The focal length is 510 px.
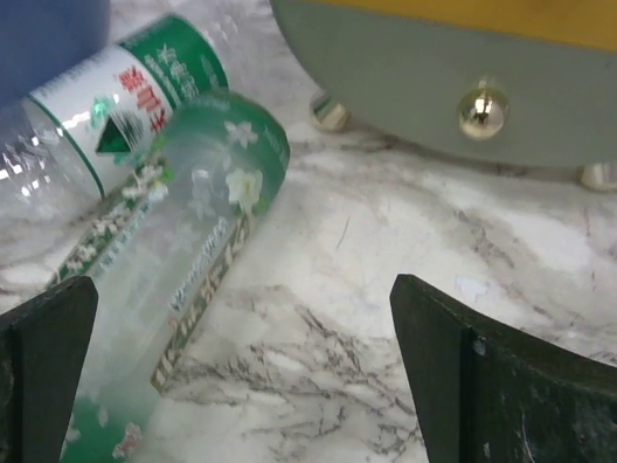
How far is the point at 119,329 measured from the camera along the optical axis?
0.175 metres

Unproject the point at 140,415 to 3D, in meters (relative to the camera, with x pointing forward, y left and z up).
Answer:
(0.178, 0.060, -0.066)

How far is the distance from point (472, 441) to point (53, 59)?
26.0 cm

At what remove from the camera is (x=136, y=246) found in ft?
0.622

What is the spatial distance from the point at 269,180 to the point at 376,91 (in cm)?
7.4

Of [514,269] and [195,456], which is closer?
[195,456]

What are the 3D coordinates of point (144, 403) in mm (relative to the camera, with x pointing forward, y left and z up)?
(179, 60, -62)

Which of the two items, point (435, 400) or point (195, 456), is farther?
point (195, 456)

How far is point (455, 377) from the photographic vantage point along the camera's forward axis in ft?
0.350

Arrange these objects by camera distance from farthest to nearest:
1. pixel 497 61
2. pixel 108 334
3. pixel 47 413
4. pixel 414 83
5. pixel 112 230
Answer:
1. pixel 414 83
2. pixel 497 61
3. pixel 112 230
4. pixel 108 334
5. pixel 47 413

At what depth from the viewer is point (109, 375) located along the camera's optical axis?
0.551ft

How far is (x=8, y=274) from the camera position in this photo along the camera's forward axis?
25.0 centimetres

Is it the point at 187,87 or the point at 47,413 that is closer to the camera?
the point at 47,413

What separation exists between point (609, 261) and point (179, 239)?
218 millimetres

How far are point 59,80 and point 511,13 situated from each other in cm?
20.8

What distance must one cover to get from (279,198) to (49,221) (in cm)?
12.1

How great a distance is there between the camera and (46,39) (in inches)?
9.54

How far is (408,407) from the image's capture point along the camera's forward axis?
0.225 metres

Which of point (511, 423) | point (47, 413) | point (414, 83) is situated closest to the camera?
point (511, 423)

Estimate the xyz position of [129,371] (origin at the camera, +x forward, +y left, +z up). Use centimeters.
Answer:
(17.3, 6.3, -4.9)

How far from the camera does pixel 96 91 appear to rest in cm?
23.6

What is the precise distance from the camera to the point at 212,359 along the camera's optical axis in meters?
0.231
